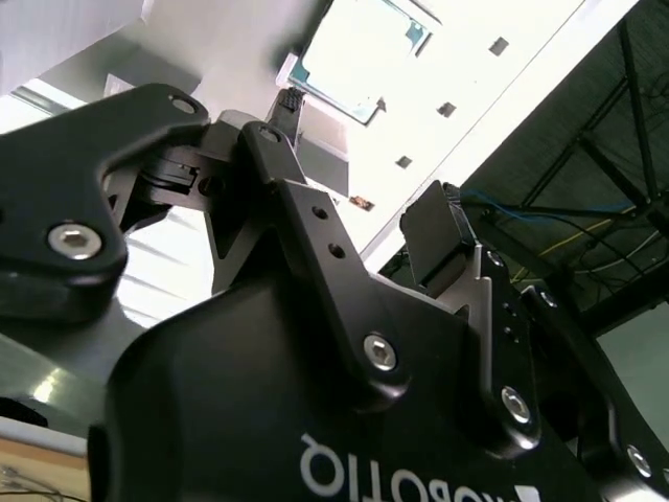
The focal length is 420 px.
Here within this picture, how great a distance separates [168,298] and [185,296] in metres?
0.016

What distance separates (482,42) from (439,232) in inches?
5.11

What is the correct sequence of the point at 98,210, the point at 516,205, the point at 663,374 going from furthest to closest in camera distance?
the point at 516,205 > the point at 663,374 > the point at 98,210

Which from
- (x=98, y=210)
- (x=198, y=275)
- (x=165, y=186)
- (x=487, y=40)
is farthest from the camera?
(x=198, y=275)

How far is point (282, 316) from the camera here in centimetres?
7.6

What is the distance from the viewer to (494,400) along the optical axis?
7.5cm

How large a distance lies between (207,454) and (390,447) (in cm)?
2.9

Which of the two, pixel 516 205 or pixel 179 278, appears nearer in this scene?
pixel 179 278

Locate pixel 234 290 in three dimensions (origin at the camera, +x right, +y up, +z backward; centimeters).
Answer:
(-1.8, -0.8, -7.7)

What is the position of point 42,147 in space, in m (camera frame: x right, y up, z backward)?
(-0.051, 0.018, -0.072)

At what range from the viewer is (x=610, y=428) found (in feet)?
0.293

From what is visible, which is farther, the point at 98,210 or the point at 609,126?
the point at 609,126

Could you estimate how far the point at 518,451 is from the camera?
0.074 meters

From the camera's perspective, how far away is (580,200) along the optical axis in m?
1.236

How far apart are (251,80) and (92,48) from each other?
7.9cm

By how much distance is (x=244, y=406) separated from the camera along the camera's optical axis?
60 mm

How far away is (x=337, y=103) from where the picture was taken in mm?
218

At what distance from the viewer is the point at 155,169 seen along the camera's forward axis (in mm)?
104

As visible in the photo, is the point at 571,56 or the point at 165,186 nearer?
the point at 165,186

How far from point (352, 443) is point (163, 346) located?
3.2 cm

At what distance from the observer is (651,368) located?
1024 millimetres

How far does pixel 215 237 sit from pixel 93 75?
0.534 feet

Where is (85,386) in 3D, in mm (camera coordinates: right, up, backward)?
(-36, -20, -59)
